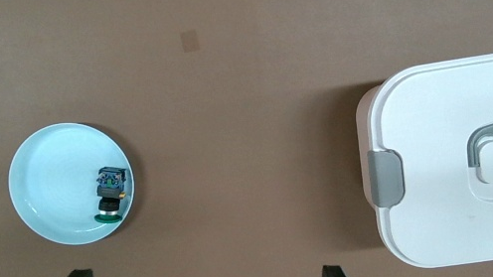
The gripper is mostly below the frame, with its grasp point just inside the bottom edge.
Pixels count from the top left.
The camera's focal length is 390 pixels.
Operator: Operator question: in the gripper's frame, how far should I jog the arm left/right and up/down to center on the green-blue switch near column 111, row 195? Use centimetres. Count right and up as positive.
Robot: -16.7, -6.8
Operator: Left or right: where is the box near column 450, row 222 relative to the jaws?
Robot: right
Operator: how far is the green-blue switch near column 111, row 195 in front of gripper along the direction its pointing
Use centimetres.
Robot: 38.4
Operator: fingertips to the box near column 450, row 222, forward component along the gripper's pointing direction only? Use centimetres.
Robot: 26.8
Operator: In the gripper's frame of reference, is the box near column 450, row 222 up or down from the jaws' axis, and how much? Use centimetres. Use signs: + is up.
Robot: -7.0
